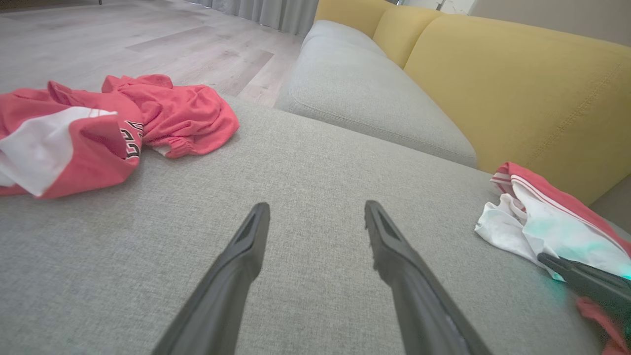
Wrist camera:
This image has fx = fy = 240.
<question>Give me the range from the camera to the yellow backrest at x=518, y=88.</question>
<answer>I'd estimate 62.4 cm.</answer>
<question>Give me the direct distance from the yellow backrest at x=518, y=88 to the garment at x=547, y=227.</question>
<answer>Best guess: 56.4 cm.</answer>
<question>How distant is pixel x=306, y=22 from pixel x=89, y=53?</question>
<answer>Roughly 271.7 cm in a straight line.</answer>
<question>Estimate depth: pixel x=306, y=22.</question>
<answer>The depth is 316.6 cm.</answer>
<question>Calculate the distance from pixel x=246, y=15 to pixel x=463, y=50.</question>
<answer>approx 320.3 cm</answer>
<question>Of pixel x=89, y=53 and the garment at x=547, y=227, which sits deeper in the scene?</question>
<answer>Pixel x=89, y=53 is further away.</answer>
